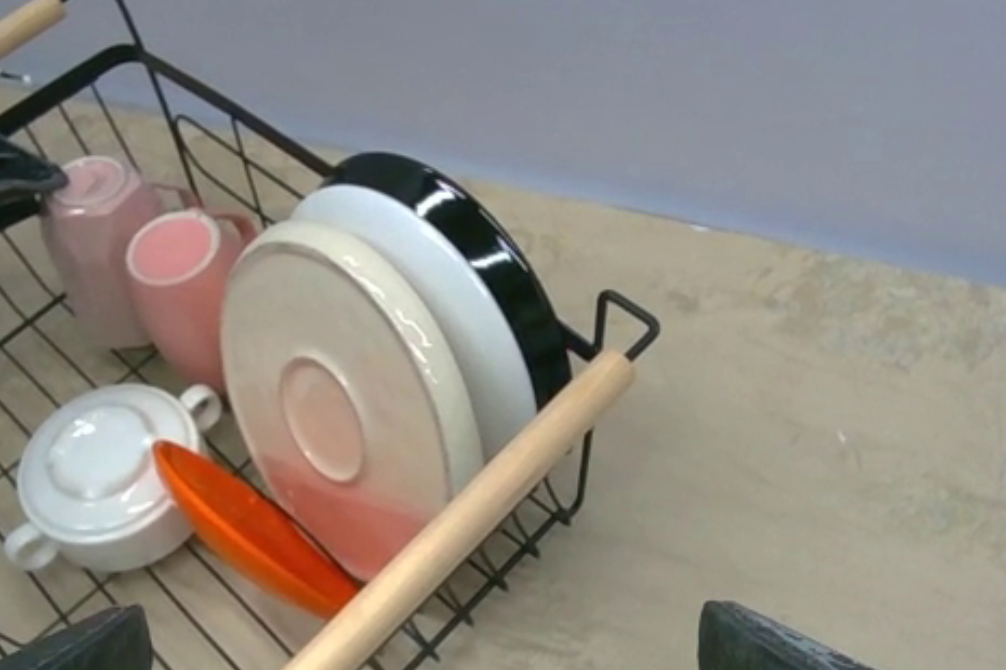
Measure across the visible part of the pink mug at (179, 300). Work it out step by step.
Actual span ≈ 9.6 cm
Endpoints: (167, 359), (199, 209)
Apparent span = sqrt((199 - 167)^2 + (359 - 209)^2) = 153 px
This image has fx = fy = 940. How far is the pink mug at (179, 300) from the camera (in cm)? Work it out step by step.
Depth = focal length * actual span / apparent span = 940 * 9.6 / 153 = 59.0 cm
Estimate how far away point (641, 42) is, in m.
0.595
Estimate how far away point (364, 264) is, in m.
0.440
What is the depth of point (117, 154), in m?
0.802
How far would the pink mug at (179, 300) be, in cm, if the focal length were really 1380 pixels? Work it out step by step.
Depth = focal length * actual span / apparent span = 1380 * 9.6 / 153 = 86.6 cm
